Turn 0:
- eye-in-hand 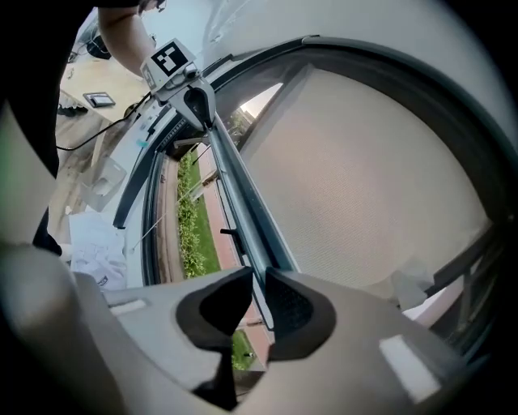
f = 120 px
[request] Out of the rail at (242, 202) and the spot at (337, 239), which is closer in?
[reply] rail at (242, 202)
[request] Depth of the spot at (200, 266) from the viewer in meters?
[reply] 3.529
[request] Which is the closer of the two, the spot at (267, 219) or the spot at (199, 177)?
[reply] spot at (267, 219)
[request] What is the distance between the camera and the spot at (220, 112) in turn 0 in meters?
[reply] 0.429
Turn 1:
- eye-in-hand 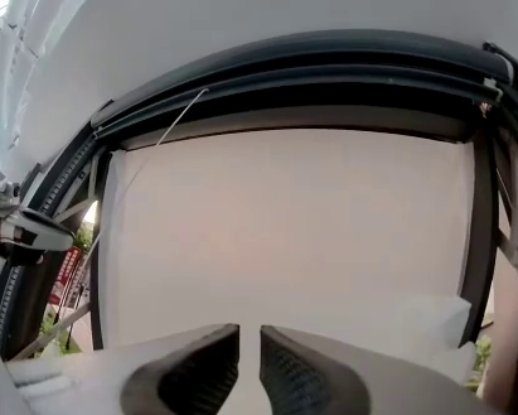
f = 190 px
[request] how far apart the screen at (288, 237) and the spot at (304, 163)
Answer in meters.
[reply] 0.121
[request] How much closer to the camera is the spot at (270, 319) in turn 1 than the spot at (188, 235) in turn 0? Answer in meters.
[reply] 3.572
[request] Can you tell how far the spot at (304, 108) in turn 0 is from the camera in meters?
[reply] 0.369
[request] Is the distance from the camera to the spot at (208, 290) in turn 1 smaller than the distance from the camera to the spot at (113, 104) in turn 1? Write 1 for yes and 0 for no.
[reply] 1
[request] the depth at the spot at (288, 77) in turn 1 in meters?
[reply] 0.222
